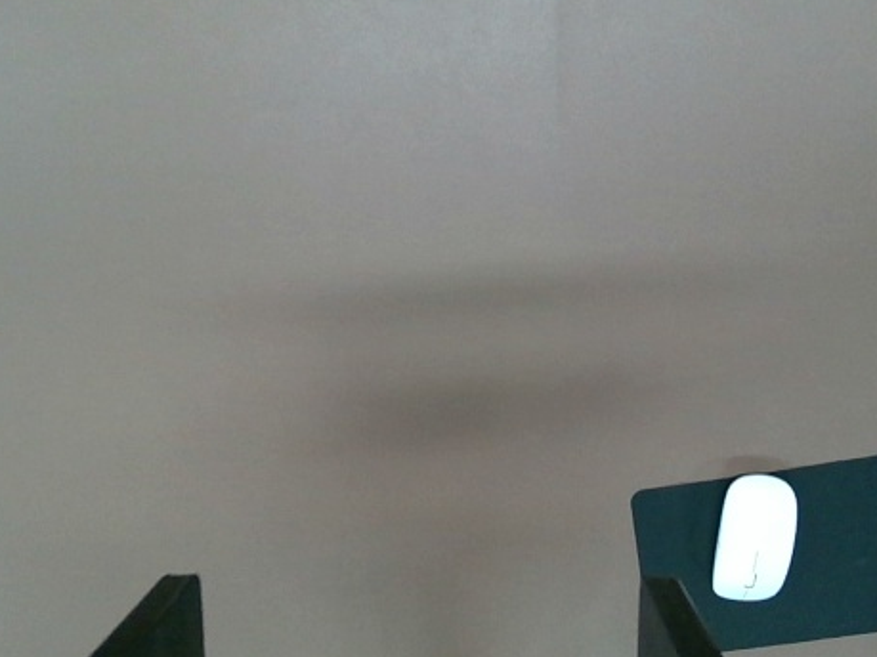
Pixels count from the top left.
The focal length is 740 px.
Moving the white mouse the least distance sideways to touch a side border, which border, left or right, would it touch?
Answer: right
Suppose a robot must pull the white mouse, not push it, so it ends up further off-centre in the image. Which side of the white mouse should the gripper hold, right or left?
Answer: right
